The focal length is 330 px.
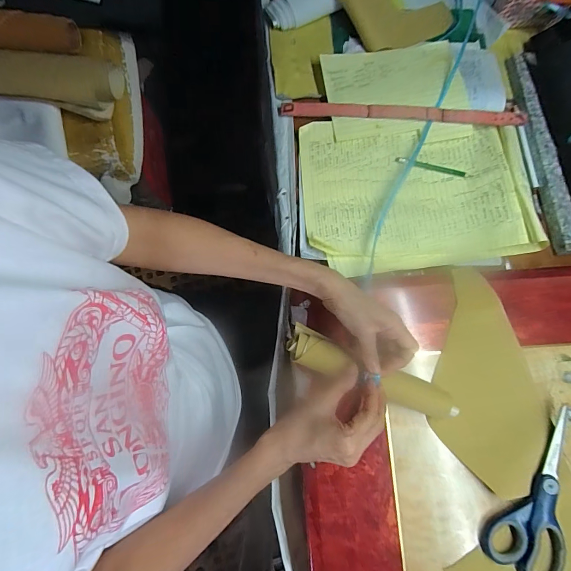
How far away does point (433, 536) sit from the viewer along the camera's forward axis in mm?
371

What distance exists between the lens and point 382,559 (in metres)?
0.37

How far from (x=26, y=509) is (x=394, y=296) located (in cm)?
40.0

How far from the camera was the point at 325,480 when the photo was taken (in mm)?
386

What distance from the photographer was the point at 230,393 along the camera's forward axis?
452 millimetres

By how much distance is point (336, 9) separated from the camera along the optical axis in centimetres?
55.4

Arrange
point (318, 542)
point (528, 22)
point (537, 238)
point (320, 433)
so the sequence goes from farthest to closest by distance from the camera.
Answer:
point (528, 22) > point (537, 238) > point (318, 542) > point (320, 433)

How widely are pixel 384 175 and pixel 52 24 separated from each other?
592mm

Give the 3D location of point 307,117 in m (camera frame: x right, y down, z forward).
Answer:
(0.034, -0.258, 0.506)

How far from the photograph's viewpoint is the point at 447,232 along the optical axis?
1.618 feet

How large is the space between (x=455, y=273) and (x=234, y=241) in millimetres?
304

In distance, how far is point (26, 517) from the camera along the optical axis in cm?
17.7

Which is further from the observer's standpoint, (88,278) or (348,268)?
(348,268)

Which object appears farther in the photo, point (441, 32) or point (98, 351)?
point (441, 32)

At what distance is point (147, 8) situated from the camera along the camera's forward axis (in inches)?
23.80

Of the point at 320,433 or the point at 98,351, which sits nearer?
the point at 98,351

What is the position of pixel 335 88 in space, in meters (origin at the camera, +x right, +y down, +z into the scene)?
(0.077, -0.306, 0.511)

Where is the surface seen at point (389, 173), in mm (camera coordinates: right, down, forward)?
(160, -173, 509)

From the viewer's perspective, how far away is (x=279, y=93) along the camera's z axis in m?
0.51

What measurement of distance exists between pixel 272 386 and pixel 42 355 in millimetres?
299

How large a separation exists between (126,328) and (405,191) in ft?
1.41

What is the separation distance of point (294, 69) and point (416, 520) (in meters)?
0.65

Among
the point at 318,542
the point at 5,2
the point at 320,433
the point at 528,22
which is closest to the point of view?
the point at 320,433
